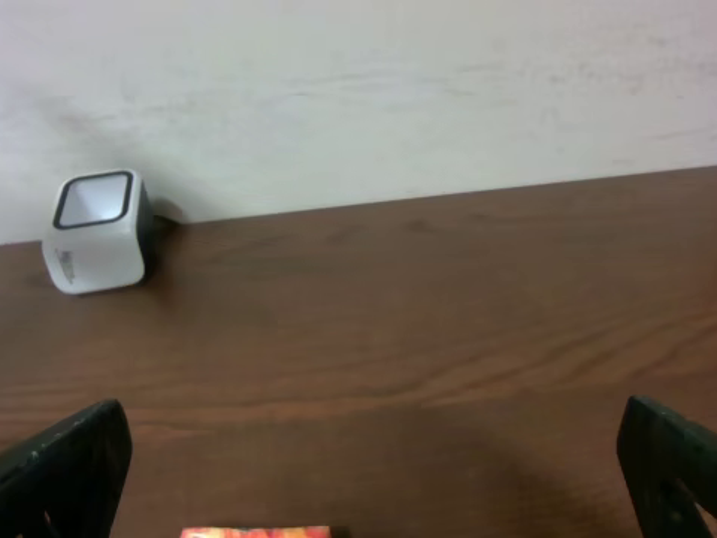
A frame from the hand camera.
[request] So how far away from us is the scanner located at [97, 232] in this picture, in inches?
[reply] 17.9 inches
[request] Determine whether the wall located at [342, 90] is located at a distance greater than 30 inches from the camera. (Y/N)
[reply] N
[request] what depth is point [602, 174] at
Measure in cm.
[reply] 58.9 centimeters
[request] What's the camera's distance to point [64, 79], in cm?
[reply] 51.7 centimeters
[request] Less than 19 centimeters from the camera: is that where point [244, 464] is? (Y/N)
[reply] N
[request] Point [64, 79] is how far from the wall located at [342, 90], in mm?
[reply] 295 millimeters
